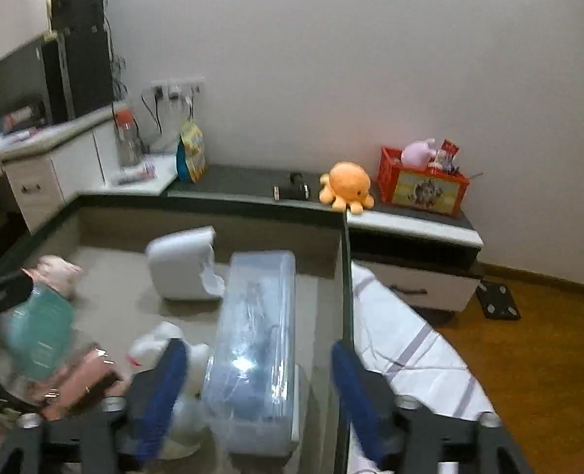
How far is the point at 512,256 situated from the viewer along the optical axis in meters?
1.36

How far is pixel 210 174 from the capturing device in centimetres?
118.0

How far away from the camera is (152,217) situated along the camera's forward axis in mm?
266

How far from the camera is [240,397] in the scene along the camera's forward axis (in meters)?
0.09

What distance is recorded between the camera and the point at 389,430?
0.07 m

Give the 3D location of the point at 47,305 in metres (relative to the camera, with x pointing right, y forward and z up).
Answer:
(-0.166, 0.152, -0.043)

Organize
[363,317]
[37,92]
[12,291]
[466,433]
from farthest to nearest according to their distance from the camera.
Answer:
1. [37,92]
2. [363,317]
3. [12,291]
4. [466,433]

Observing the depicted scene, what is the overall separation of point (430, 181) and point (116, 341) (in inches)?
42.26

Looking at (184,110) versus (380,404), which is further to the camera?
(184,110)

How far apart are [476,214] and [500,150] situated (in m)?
0.34

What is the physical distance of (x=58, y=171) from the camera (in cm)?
77.3

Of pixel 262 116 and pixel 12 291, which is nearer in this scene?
pixel 12 291

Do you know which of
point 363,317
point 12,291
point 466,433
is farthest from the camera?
point 363,317

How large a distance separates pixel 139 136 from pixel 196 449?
4.453 ft

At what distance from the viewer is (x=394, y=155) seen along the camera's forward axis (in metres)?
1.15

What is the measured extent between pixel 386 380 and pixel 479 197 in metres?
1.45

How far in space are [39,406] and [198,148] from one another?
1139 millimetres

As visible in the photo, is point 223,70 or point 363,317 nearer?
point 363,317

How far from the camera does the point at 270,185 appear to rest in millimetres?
1119

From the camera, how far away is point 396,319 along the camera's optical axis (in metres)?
0.23

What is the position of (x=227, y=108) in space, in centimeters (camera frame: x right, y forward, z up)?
(-24.7, 113.7, 52.9)

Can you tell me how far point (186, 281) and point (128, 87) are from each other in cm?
129.0

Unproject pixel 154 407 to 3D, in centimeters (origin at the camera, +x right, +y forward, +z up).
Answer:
(-3.8, 6.9, -4.8)
